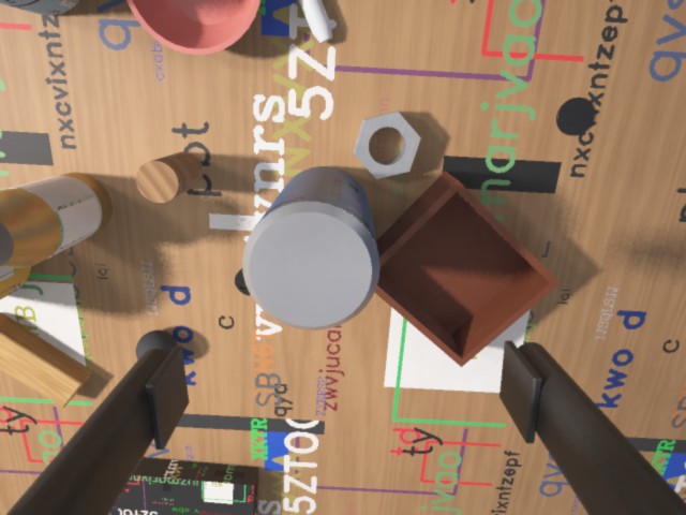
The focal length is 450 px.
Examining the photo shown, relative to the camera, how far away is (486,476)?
0.406 meters

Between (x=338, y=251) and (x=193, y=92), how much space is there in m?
0.173

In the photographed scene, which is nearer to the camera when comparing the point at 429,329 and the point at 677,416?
the point at 429,329

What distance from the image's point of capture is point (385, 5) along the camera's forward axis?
0.921 ft

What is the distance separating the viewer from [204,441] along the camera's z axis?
396 millimetres

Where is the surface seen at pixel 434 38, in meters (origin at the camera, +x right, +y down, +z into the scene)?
(0.059, -0.141, 0.286)

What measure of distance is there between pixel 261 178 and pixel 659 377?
35.9 cm

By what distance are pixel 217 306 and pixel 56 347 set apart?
0.463 feet

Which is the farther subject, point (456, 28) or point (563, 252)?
point (563, 252)

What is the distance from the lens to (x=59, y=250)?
0.912 feet

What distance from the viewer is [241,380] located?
37.4 centimetres

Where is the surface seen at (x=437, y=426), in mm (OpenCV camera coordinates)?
(82, 147, 388)

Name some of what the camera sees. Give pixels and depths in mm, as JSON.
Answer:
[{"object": "tray", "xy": [458, 270], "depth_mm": 336}, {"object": "nut", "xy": [400, 159], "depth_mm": 292}, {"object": "plug", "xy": [317, 19], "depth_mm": 272}, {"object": "cylinder", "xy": [168, 176], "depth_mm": 269}, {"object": "coin", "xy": [575, 116], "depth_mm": 299}, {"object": "can", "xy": [314, 252], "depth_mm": 207}]

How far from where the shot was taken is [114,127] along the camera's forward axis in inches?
12.10

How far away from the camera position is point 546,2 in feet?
0.915

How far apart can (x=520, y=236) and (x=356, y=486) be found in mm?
268

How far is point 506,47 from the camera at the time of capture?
288mm

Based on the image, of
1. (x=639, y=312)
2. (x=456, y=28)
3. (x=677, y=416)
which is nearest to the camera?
(x=456, y=28)
